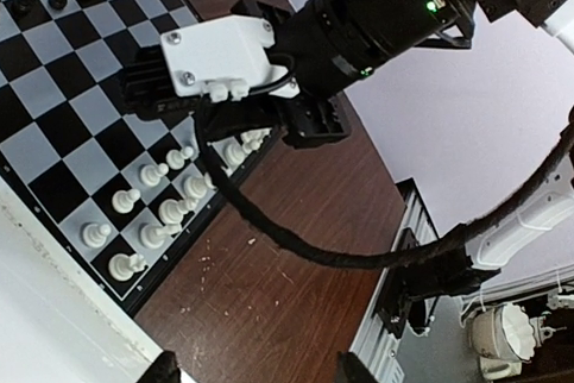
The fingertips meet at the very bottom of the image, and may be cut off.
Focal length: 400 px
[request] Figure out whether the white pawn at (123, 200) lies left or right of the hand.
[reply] left
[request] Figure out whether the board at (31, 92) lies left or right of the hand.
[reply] left
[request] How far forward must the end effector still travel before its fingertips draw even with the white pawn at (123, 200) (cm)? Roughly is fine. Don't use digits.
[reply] sixteen centimetres
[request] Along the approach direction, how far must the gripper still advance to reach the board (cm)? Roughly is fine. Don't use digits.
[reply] eighteen centimetres
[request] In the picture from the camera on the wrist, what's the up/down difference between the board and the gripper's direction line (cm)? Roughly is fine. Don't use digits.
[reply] up three centimetres
